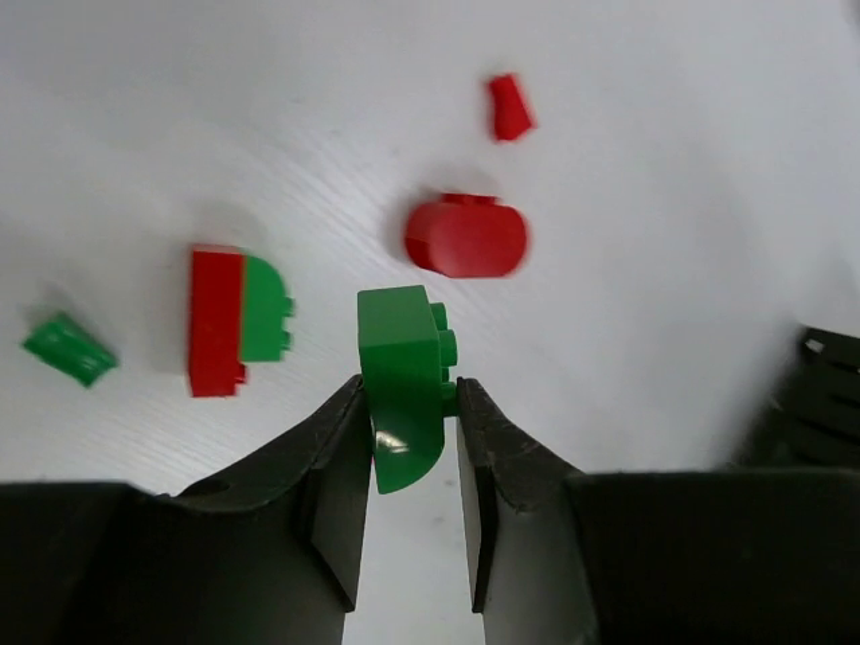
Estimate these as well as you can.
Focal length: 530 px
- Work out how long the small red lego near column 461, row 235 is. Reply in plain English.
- 2.6 in end to end.
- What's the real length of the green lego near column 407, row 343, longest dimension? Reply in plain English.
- Best guess, 2.0 in.
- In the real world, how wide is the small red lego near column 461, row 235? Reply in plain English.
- Around 1.6 in, I'd say.
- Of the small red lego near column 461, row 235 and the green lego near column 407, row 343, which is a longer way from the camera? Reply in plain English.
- That's the small red lego.
